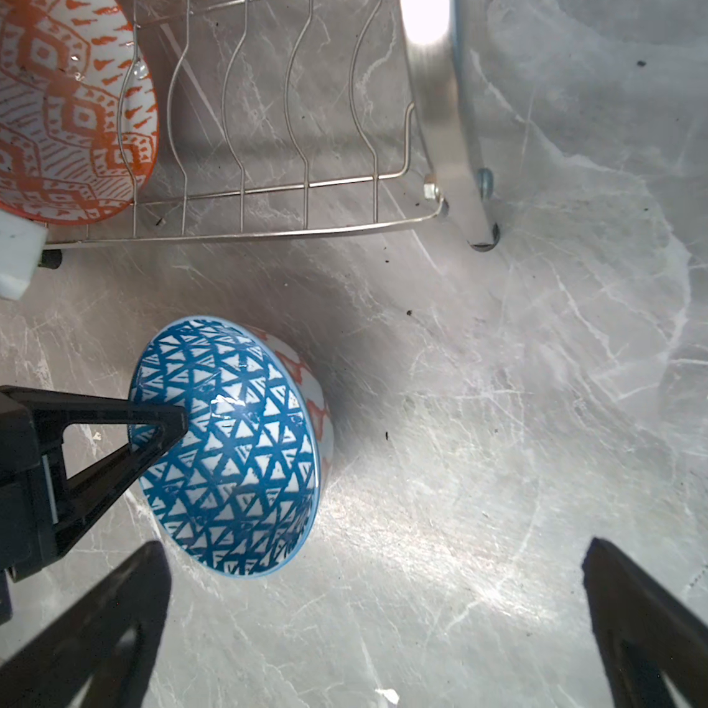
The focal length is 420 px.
After exchanging the two side halves of this picture, would the left half contain the part of the blue-white triangle bowl located at column 239, row 452?
No
To reach the blue-white triangle bowl located at column 239, row 452 from the image centre, should the gripper move towards or away from the image's left edge?
Towards
